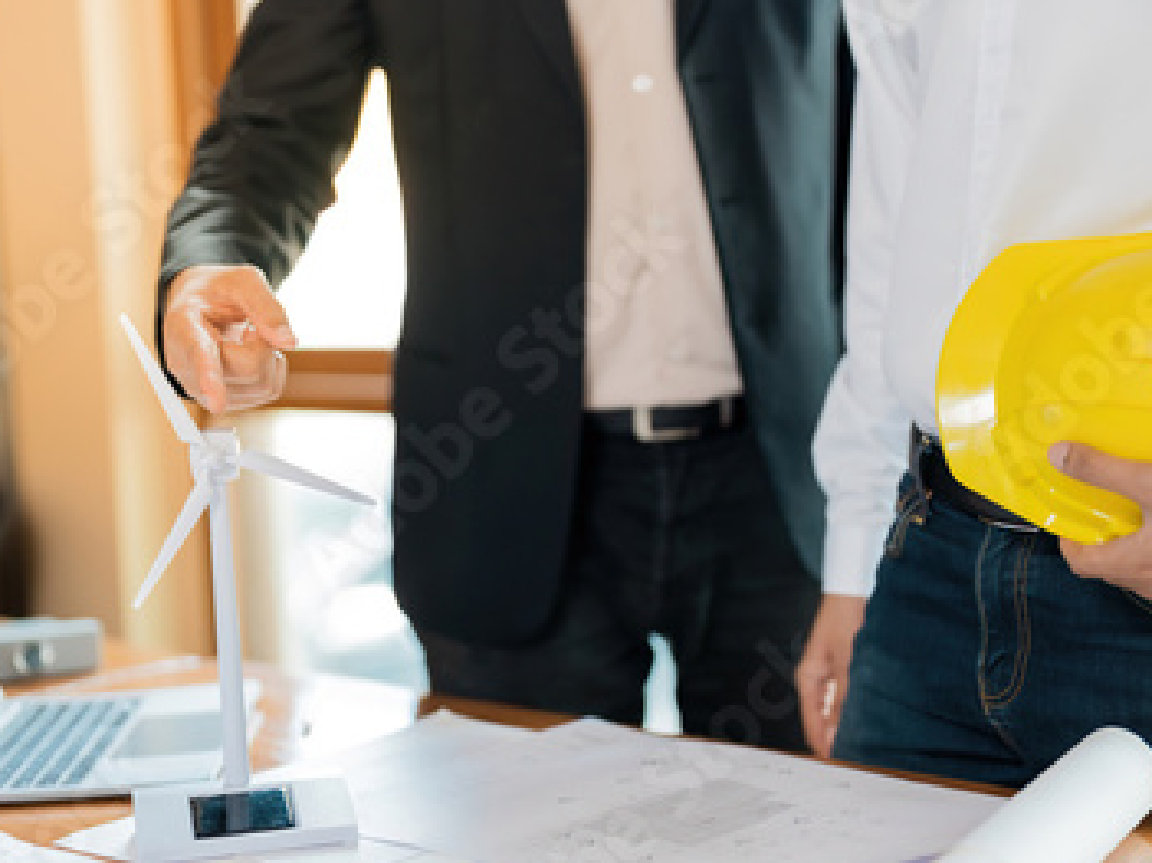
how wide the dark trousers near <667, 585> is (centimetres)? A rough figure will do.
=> 31 cm.
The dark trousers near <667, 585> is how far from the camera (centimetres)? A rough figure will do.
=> 191 cm.
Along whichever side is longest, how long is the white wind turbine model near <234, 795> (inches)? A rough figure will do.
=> 13 in.
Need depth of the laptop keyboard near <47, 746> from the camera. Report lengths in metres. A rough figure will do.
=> 1.60 m.
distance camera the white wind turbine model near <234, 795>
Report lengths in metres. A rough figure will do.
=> 1.44 m.
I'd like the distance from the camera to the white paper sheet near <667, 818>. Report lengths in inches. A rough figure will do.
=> 56 in.
